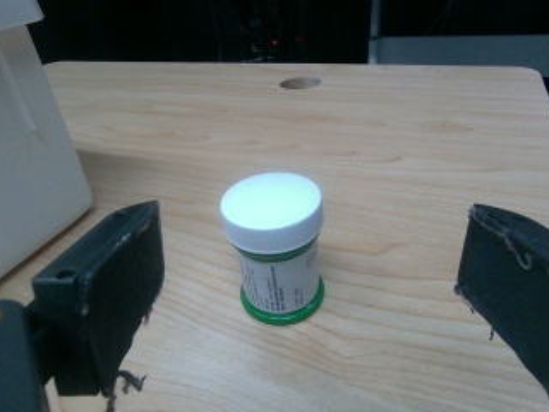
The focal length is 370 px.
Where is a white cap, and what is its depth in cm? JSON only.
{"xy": [273, 201], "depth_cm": 14.5}
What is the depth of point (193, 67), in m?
0.559
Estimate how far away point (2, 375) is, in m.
0.047
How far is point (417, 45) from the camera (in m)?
1.337
